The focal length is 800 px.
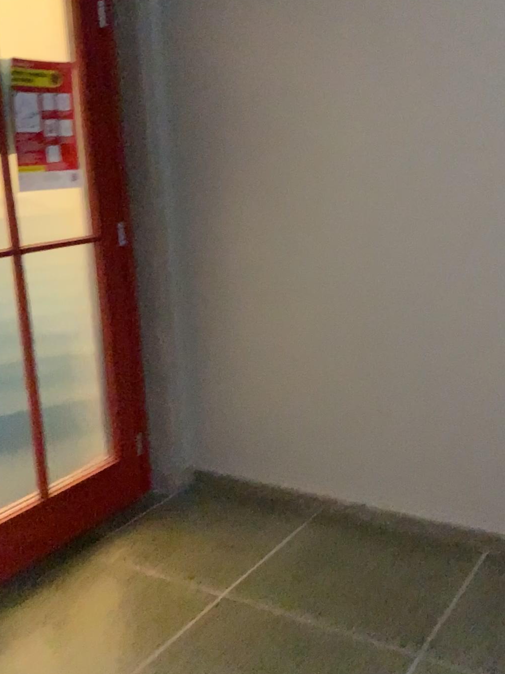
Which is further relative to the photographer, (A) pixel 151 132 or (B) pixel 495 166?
(A) pixel 151 132

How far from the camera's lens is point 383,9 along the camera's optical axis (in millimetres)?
2602

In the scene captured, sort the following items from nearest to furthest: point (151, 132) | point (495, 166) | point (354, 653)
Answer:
point (354, 653) → point (495, 166) → point (151, 132)

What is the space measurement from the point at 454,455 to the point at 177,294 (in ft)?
4.27

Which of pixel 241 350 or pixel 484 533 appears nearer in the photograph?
pixel 484 533

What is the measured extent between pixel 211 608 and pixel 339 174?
153 cm

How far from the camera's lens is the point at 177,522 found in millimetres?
3121

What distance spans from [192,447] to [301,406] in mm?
617

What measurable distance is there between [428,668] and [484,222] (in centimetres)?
138

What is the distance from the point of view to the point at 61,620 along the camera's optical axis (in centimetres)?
248

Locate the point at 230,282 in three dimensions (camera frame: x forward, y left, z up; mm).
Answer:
(3198, 88, 216)

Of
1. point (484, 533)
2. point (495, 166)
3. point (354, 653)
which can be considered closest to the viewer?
point (354, 653)

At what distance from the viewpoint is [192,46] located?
3047 millimetres

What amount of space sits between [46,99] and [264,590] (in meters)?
1.78

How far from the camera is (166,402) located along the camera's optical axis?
3383 mm

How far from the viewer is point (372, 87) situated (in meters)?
2.68

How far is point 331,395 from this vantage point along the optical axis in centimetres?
304

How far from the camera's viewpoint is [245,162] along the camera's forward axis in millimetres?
3030

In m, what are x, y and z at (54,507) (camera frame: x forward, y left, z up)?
(2.91, 0.72, -0.62)

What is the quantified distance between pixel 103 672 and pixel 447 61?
6.90 feet

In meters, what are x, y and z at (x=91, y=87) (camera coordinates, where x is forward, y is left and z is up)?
(2.92, 0.58, 0.90)

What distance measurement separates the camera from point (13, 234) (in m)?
2.62
